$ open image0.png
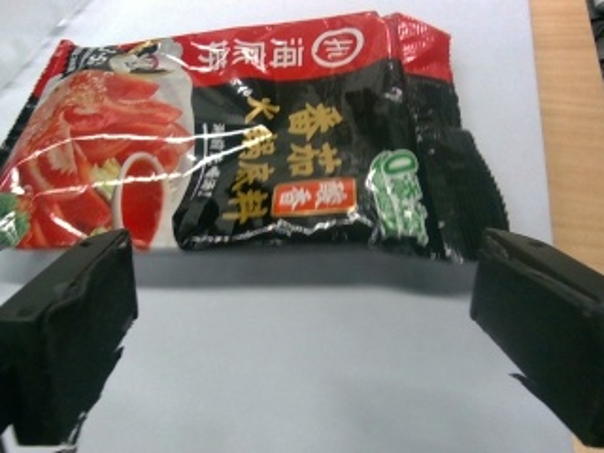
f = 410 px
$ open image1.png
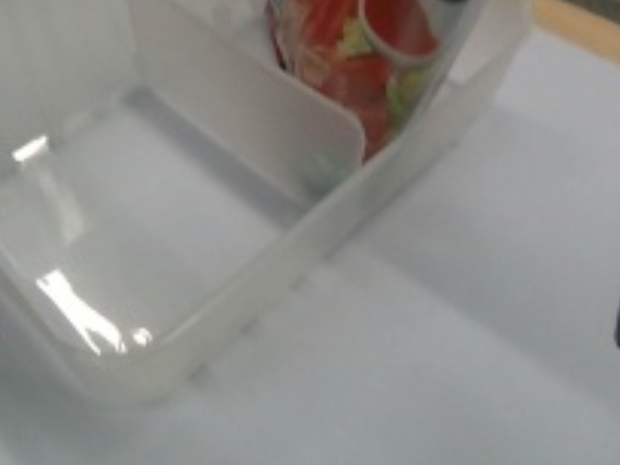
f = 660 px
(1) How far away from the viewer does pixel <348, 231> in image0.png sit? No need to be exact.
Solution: 16 cm
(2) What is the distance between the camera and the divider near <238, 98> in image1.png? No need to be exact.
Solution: 25 cm
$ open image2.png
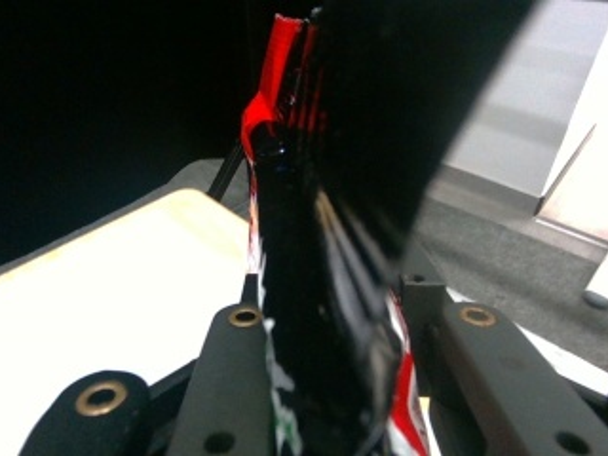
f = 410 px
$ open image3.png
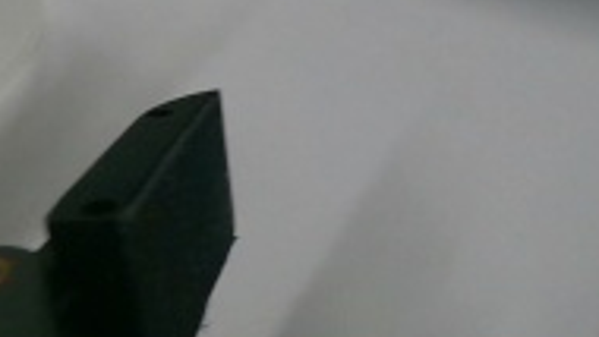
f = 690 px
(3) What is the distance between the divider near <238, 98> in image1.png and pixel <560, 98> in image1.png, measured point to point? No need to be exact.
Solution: 16 cm
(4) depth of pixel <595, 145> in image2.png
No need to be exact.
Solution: 177 cm
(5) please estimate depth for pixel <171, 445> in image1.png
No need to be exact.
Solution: 21 cm
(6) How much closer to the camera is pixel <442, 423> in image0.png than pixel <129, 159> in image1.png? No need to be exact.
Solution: 14 cm
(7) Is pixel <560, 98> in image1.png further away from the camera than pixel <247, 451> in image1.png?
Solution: yep
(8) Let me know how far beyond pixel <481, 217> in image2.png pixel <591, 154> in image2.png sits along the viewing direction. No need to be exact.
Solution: 29 cm
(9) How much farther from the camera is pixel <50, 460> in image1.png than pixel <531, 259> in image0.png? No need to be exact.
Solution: 12 cm
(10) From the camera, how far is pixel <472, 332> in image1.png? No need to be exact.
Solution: 24 cm
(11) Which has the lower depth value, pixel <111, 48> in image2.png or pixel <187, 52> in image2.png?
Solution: pixel <111, 48> in image2.png
